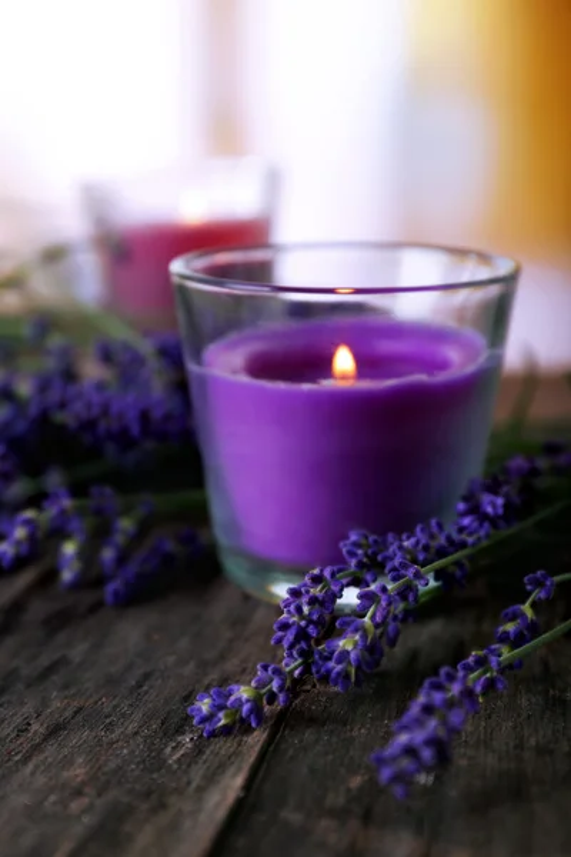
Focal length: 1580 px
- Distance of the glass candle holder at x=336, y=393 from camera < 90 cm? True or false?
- True
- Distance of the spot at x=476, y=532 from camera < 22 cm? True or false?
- False
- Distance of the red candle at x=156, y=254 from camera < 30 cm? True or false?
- False
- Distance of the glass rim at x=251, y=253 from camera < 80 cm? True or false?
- True
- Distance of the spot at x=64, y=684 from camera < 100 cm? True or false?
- True
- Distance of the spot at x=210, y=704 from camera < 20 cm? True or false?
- False
